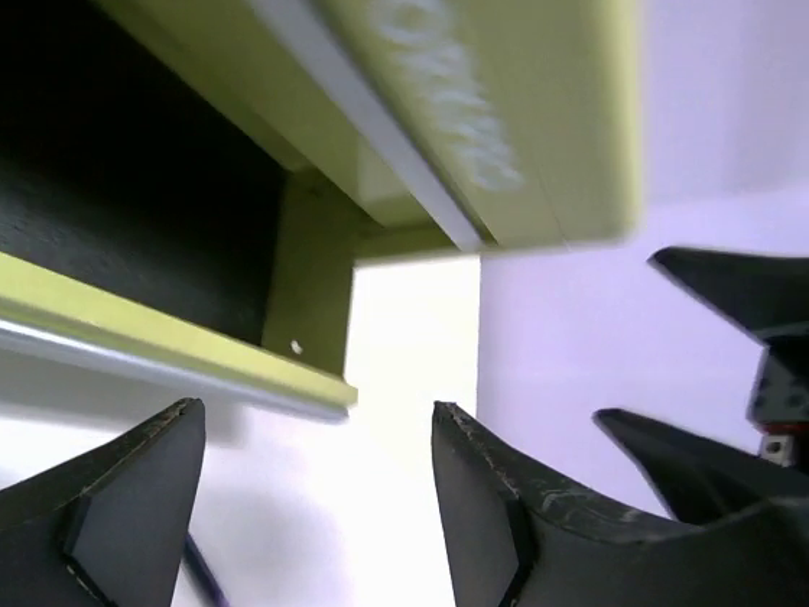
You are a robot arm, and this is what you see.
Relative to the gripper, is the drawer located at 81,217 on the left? Yep.
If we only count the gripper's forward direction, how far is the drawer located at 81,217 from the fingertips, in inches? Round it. 4 in.
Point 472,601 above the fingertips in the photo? Nope.
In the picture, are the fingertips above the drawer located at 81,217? Nope.
